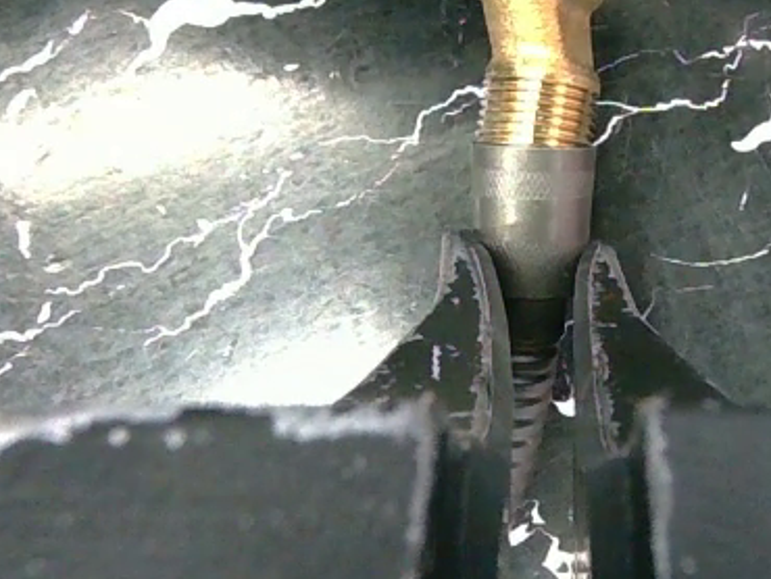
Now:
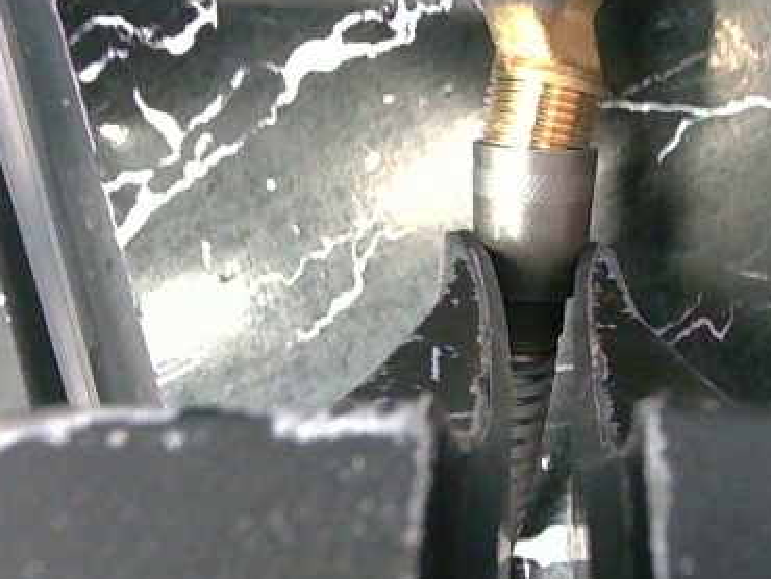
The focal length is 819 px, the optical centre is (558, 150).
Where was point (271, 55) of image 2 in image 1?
[130, 2]
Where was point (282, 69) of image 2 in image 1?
[145, 20]
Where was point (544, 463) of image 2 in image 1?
hidden
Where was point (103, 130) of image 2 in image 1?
out of view
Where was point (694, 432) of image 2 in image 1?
on the gripper
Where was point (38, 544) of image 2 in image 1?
on the gripper
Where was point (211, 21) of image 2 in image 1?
out of view
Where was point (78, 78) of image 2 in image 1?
out of view
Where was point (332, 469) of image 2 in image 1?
on the gripper
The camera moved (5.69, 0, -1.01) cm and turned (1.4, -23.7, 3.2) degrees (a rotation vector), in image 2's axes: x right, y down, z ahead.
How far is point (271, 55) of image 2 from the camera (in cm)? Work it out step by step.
In image 1: (130, 2)
Lens distortion: small
Corrected for the turn = (130, 2) rotated by (-1.4, 23.7, -3.2) degrees = (497, 51)
Disparity in x = 497 - 271 = 226 px
Pixels from centre = 497 - 558 = -61 px
Depth = (focal length * move right - pixels from centre * move ahead) / disparity = (819 * 5.69 - (-61) * (-1.01)) / 226 = (4660.11 - 61.61) / 226 = 4598.5 / 226 = 20.3 cm
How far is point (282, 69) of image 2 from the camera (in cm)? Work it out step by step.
In image 1: (145, 20)
Lens distortion: small
Corrected for the turn = (145, 20) rotated by (-1.4, 23.7, -3.2) degrees = (510, 65)
Disparity in x = 510 - 282 = 228 px
Pixels from centre = 510 - 558 = -48 px
Depth = (focal length * move right - pixels from centre * move ahead) / disparity = (819 * 5.69 - (-48) * (-1.01)) / 228 = (4660.11 - 48.48) / 228 = 4611.63 / 228 = 20.2 cm
